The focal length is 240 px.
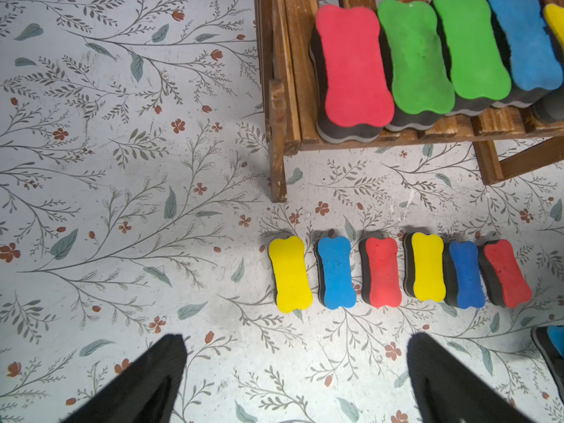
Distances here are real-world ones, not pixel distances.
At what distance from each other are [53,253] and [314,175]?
29.1 centimetres

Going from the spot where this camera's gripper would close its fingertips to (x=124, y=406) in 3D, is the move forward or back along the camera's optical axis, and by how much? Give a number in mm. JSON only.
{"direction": "back", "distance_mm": 29}

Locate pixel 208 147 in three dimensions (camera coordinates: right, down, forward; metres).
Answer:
(-0.087, -0.072, 0.289)

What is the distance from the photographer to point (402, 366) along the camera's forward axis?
0.256 metres

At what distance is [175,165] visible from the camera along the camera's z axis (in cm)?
28.2

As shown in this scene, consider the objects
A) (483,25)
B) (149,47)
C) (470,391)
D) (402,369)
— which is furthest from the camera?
(149,47)

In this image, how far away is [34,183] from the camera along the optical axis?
268 millimetres

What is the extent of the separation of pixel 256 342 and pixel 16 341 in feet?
0.752

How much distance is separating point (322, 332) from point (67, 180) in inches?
12.61

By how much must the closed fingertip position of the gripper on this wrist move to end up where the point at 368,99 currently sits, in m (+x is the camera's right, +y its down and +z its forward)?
(0.040, -0.105, 0.025)

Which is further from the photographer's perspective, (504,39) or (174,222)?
(174,222)

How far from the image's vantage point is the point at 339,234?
28.0 centimetres

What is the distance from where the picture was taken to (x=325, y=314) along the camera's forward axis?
0.262 meters

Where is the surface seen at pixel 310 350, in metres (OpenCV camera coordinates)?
(0.032, 0.140, 0.254)

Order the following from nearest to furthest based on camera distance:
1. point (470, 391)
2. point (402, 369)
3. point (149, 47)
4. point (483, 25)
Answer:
point (470, 391), point (483, 25), point (402, 369), point (149, 47)

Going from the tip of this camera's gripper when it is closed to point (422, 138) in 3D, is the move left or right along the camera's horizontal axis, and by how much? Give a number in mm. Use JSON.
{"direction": "right", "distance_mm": 87}

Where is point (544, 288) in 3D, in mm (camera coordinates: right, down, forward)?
(329, 90, 282)

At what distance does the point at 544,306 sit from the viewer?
27.7cm

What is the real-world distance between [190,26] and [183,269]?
0.294 metres

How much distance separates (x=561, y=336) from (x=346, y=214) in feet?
0.745

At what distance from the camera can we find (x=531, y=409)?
0.832 feet

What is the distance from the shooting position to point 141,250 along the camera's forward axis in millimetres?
262

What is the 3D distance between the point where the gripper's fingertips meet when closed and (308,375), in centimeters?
19.2

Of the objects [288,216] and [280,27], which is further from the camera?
[288,216]

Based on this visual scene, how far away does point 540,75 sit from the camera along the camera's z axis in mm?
134

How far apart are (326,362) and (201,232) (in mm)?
190
